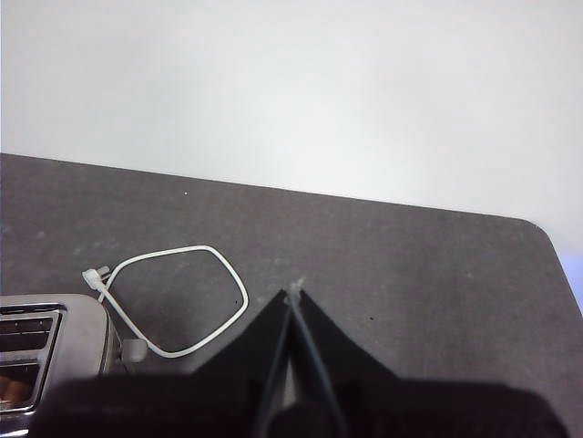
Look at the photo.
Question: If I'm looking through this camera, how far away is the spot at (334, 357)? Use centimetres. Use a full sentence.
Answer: Looking through the camera, the spot at (334, 357) is about 8.7 cm away.

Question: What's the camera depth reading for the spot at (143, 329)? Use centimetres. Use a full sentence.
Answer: Judging by eye, the spot at (143, 329) is 64.0 cm from the camera.

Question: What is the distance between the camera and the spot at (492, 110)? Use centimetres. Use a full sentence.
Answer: The range from the camera to the spot at (492, 110) is 70.5 cm.

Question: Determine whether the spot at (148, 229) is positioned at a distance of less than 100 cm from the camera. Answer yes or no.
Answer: yes

